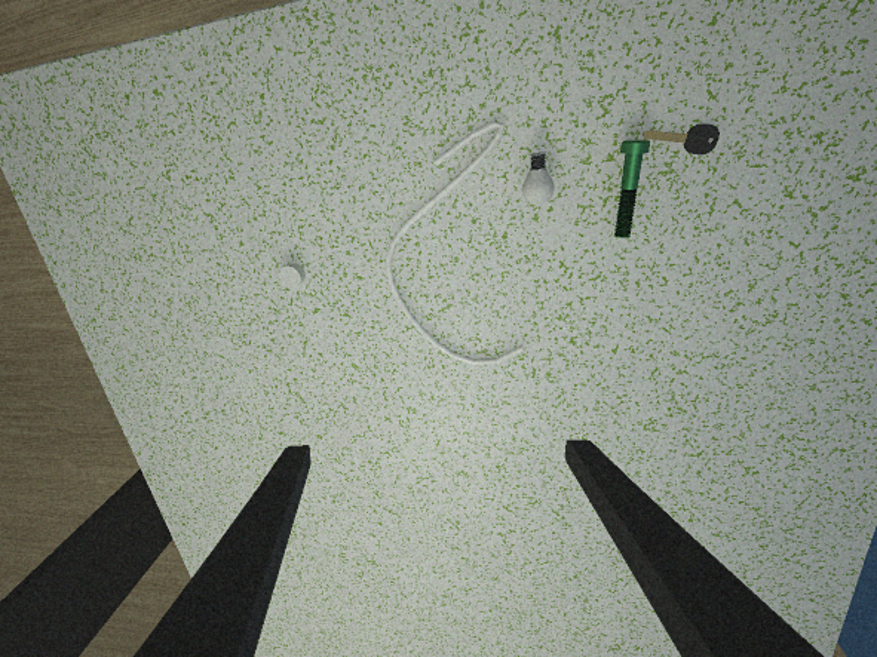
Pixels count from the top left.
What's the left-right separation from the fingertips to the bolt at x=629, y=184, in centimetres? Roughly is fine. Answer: Right by 16 centimetres.
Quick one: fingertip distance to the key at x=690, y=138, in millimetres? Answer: About 316 millimetres.
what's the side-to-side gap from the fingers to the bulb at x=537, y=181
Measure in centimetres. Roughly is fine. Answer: Right by 10 centimetres.
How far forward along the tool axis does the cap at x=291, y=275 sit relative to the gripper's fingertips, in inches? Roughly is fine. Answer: About 12 inches.
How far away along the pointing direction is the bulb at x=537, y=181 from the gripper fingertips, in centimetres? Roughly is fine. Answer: About 23 centimetres.
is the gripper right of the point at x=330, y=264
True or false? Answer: True.
